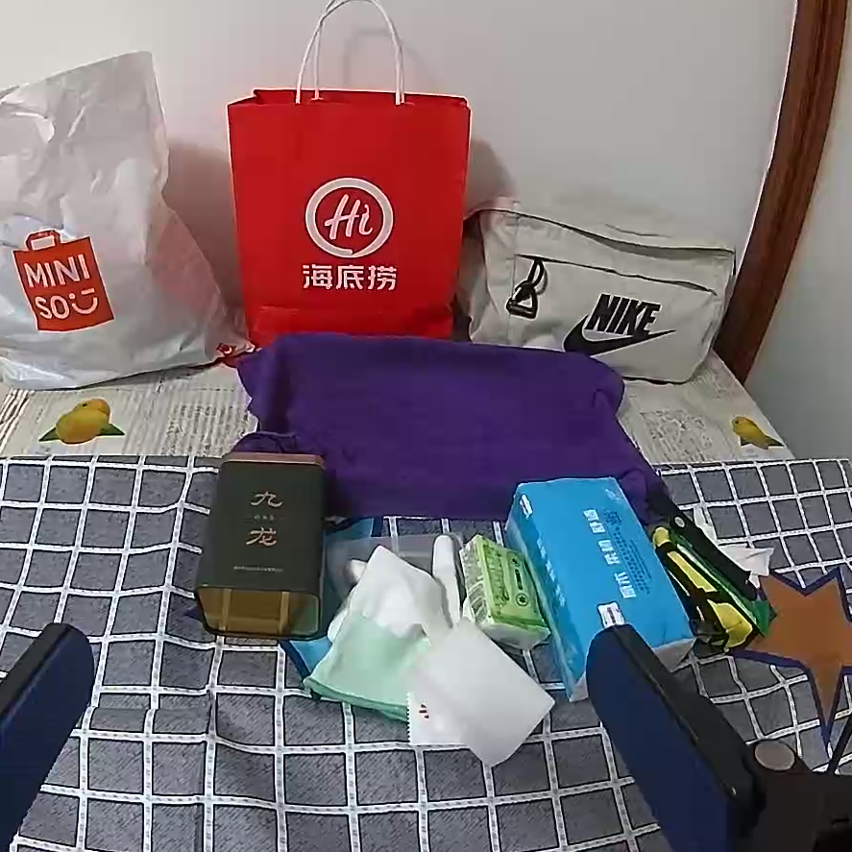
Suppose the white plastic bag @ (74, 236) and a cup placed at the exact middle of the image trade positions. Which way does the cup travel, right or left?
Left.
Would the gripper need to open wider for the small green tissue pack @ (503, 592) than for the white plastic bag @ (74, 236)?
No.
If the camera had to face the dark green tin @ (263, 548) squarely, which way would it rotate, left or right?
Left.
